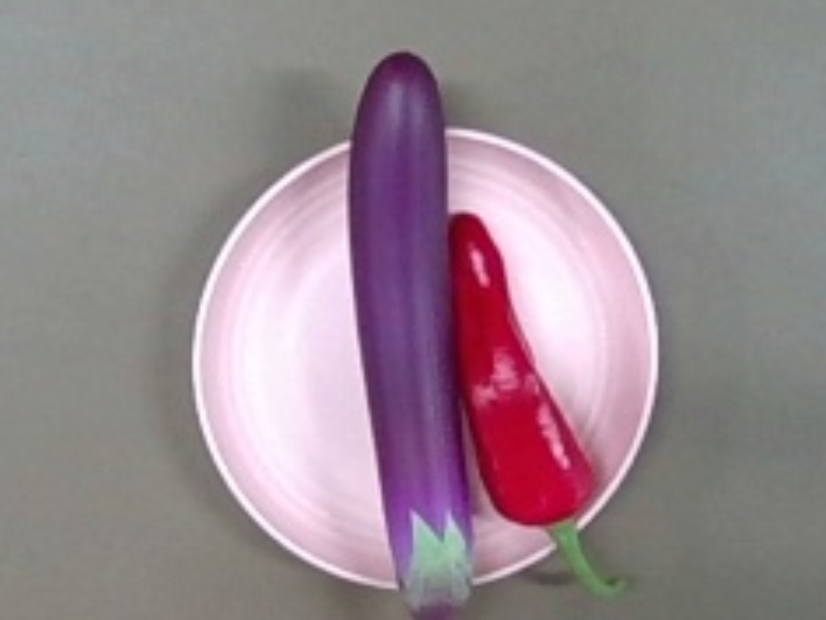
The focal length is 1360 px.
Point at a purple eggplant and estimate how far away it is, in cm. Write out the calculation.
Position in the image: (400, 148)
Edge pixels: (360, 364), (451, 358)
Apparent span = sqrt((451 - 360)^2 + (364 - 358)^2) = 91 px
Physical span ≈ 3.7 cm
Distance from the camera = focal length * physical span / apparent span = 1360 * 3.7 / 91 = 55.3 cm
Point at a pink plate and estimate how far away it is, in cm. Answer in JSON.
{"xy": [274, 331], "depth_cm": 58.8}
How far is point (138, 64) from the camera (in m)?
0.582
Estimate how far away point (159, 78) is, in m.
0.583
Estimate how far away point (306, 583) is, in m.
0.618
